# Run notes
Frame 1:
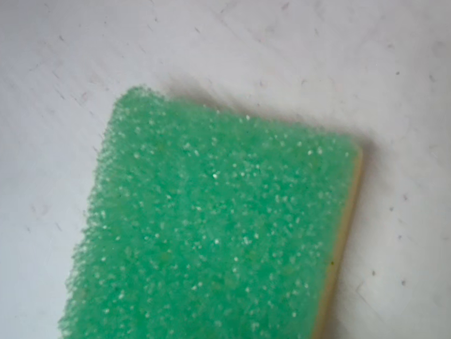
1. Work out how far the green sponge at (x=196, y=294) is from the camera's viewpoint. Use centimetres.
9.4 cm
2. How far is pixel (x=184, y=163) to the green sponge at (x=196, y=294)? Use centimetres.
3.2 cm
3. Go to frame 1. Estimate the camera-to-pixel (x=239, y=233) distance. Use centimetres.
9.3 cm
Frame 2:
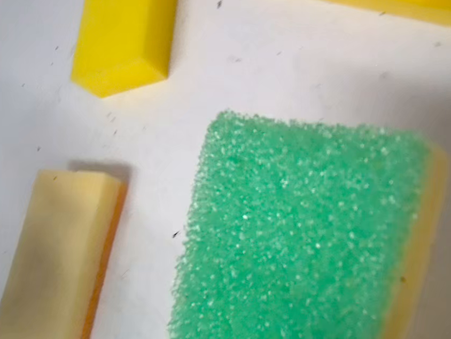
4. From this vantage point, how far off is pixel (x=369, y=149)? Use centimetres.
8.7 cm
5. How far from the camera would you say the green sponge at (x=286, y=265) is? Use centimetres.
9.3 cm
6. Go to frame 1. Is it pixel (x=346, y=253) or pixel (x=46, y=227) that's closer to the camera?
pixel (x=346, y=253)
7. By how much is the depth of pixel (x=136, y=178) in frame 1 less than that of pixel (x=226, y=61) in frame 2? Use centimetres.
15.6 cm
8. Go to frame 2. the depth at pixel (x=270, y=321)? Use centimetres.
9.2 cm
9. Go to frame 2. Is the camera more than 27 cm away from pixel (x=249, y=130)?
no
